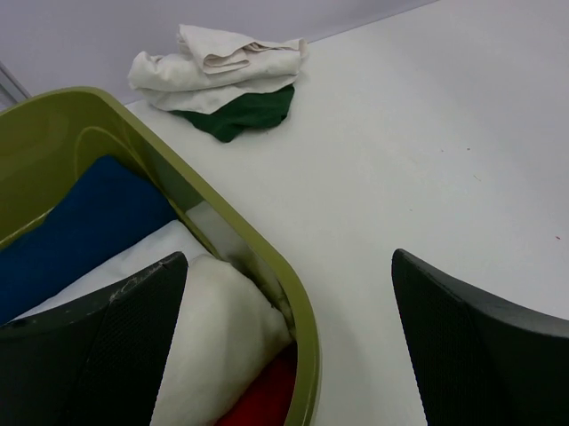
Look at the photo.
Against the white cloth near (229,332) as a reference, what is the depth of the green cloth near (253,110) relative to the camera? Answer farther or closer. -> Farther
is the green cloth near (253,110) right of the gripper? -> No
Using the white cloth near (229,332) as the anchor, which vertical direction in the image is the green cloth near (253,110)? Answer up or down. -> Up
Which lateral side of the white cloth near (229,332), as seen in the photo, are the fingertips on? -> Right
